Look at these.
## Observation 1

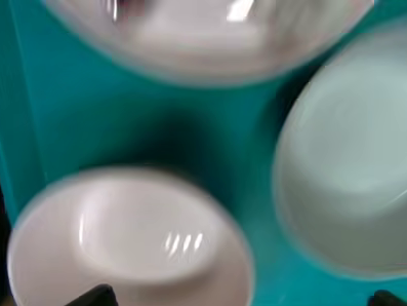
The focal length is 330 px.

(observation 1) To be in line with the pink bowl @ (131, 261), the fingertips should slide 7.0 centimeters left.
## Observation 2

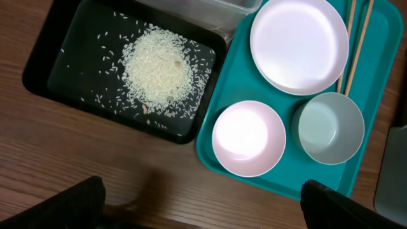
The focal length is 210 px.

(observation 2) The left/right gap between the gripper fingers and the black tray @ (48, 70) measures 24.9 centimeters left.
